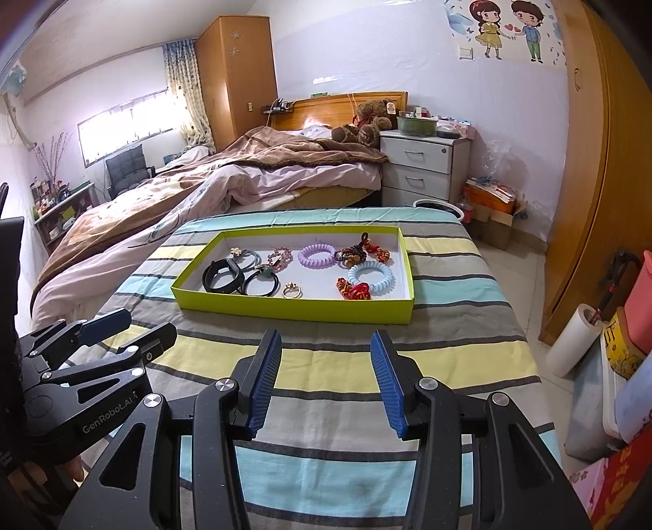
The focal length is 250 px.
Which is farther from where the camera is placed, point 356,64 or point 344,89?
point 344,89

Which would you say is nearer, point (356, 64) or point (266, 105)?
point (356, 64)

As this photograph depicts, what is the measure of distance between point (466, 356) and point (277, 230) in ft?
0.992

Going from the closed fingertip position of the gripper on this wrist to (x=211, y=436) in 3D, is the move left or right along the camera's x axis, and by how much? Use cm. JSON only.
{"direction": "left", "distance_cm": 3.2}

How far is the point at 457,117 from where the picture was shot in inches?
45.59

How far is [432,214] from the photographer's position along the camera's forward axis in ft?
1.399

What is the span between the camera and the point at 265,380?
8.9cm

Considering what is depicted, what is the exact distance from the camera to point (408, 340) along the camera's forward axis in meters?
0.223

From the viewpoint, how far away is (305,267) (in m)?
0.331

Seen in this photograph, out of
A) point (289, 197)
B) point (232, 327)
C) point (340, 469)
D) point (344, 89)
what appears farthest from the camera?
point (344, 89)

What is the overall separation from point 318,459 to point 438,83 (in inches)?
70.55

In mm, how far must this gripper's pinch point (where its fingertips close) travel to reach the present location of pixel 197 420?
81

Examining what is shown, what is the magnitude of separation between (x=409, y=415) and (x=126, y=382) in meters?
0.122

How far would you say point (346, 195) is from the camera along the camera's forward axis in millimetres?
1164

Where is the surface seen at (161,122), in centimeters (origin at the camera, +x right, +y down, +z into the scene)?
(-186.9, -173.3, 203.0)

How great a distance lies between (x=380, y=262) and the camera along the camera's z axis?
0.315m

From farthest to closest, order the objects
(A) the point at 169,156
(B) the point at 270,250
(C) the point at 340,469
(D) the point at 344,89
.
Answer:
1. (A) the point at 169,156
2. (D) the point at 344,89
3. (B) the point at 270,250
4. (C) the point at 340,469

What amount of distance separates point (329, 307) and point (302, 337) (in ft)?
0.132

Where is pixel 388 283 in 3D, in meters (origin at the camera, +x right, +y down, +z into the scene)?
(0.074, 0.012, 0.282)

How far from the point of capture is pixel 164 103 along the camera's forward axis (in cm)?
192.6

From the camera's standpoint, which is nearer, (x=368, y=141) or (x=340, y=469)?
(x=340, y=469)

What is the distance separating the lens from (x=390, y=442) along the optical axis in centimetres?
14.7

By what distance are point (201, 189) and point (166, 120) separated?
244.7 cm

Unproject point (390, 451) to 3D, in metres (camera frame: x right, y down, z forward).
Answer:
(0.047, 0.127, 0.142)

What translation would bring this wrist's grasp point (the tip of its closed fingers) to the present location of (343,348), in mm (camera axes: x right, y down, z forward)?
(17, 33, 96)

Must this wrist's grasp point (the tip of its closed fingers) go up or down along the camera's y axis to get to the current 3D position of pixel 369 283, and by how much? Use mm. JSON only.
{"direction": "up", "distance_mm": 25}

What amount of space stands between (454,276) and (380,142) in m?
1.115
